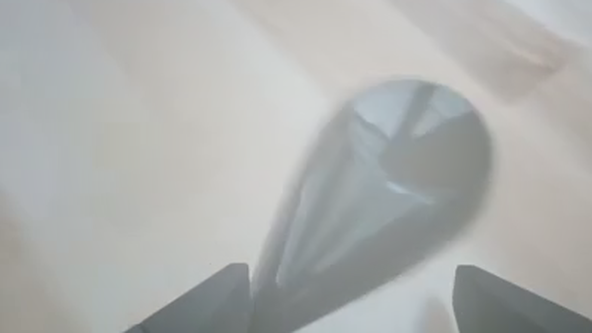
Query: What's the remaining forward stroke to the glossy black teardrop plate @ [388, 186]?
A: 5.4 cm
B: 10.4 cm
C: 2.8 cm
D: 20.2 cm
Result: C
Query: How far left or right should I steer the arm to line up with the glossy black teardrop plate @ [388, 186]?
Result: Right 1.1 cm.
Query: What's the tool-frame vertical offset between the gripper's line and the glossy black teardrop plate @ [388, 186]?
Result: Up 1.3 cm.
